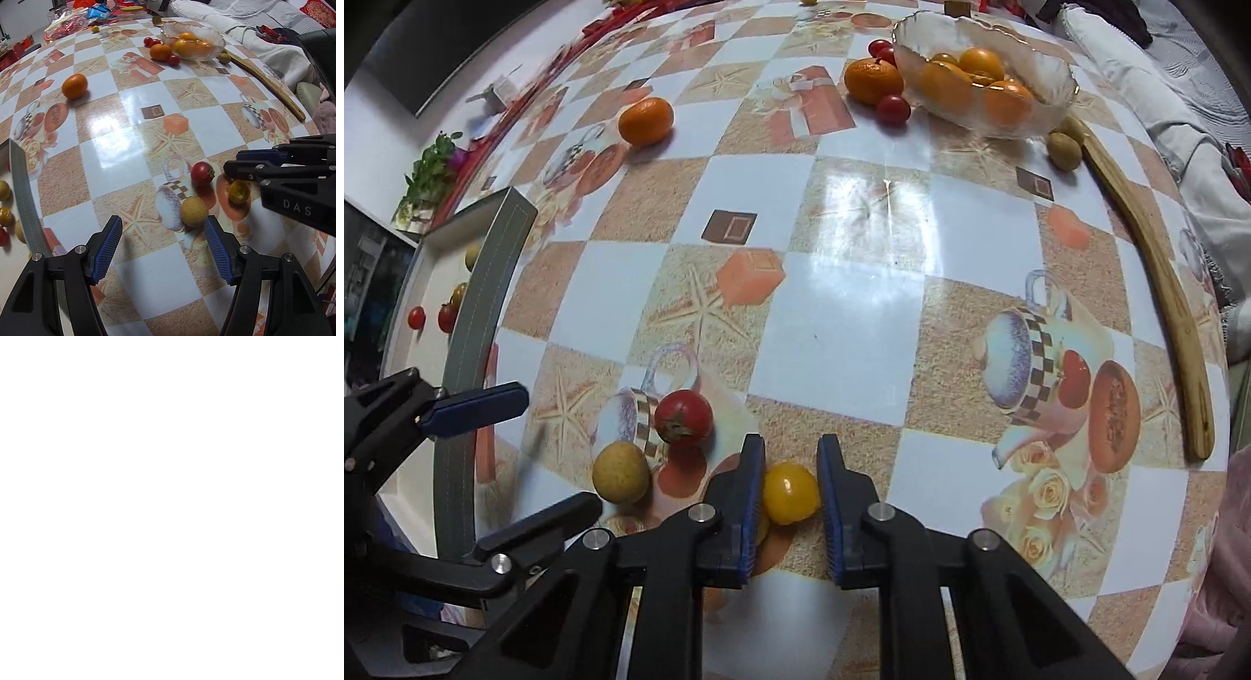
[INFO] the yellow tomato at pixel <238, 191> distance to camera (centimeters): 14.6
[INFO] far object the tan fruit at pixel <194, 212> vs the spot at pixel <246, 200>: spot at pixel <246, 200>
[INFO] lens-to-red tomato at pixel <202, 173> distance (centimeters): 14.4
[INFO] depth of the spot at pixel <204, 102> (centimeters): 20.4
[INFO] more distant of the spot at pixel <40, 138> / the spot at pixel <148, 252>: spot at pixel <40, 138>
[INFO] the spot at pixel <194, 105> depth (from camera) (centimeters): 19.9
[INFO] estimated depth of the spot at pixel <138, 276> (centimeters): 11.9
